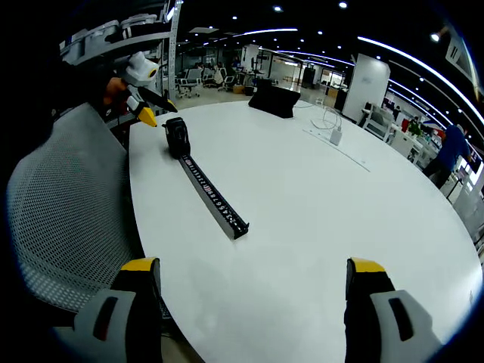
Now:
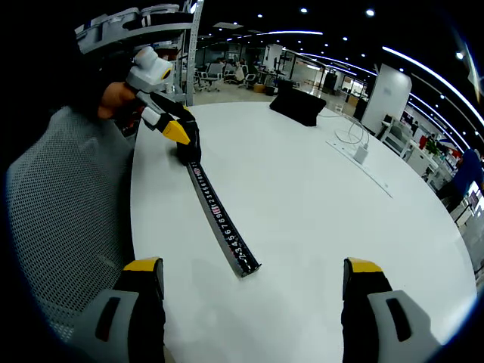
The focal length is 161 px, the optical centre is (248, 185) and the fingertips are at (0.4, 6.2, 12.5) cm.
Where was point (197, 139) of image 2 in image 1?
[186, 135]
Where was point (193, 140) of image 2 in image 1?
[183, 136]
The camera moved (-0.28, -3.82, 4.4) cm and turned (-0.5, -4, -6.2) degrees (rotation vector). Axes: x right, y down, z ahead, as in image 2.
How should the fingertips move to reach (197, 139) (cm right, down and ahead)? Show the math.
Same point in image 1: (186, 135)
Lens distortion: too large to triangulate
Depth by eye ≈ 30.2 cm
Right of the camera ≈ -10.1 cm
Down from the camera ≈ -9.2 cm
From the fingertips = (right, down, depth) − fingertips = (-10.1, -9.2, 30.2) − (0.4, 6.2, 12.5) = (-10.5, -15.4, 17.7) cm
Between the fingers? no
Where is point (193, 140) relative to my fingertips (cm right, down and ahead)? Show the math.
Same point in image 1: (183, 136)
Lens distortion: too large to triangulate
Depth by eye ≈ 29.4 cm
Right of the camera ≈ -10.6 cm
Down from the camera ≈ -8.9 cm
From the fingertips = (right, down, depth) − fingertips = (-10.6, -8.9, 29.4) − (0.4, 6.2, 12.5) = (-11.0, -15.1, 16.9) cm
Between the fingers? no
